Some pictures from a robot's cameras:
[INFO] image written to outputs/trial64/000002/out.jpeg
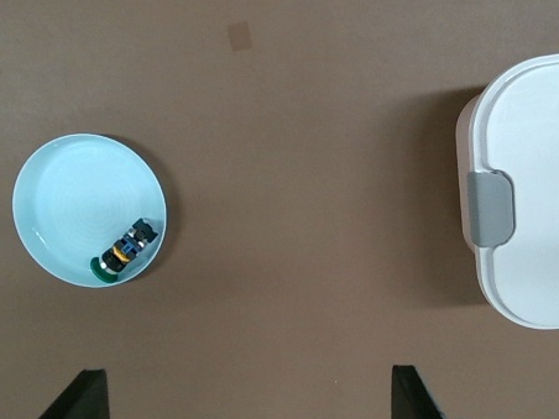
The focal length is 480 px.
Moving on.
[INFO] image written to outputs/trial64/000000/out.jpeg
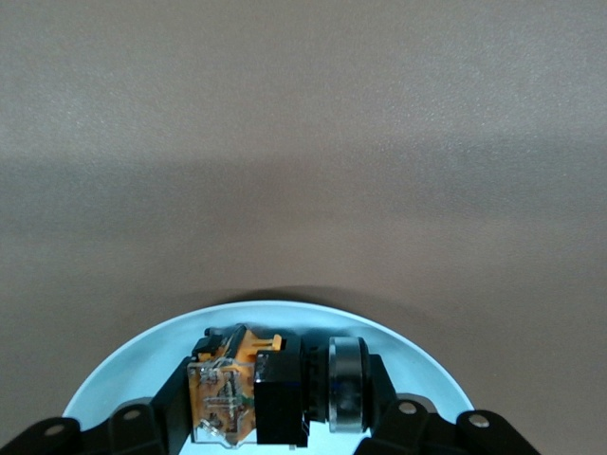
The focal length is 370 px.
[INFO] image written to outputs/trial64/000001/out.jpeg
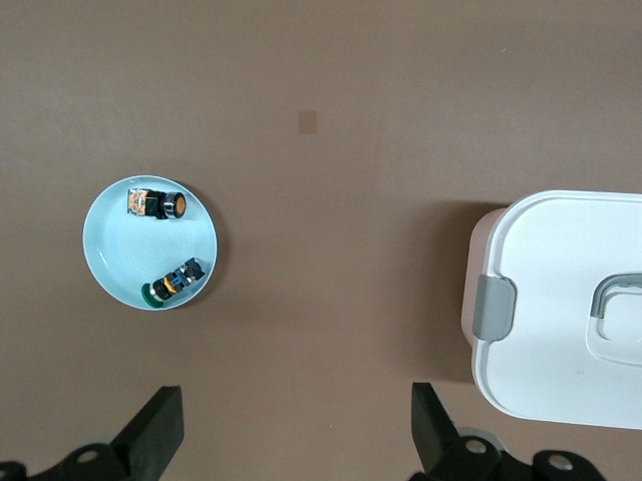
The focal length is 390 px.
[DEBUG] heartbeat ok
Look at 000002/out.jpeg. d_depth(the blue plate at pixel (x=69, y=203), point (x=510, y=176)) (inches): 7
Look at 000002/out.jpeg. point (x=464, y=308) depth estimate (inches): 23
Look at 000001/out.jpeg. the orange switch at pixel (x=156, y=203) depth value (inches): 20
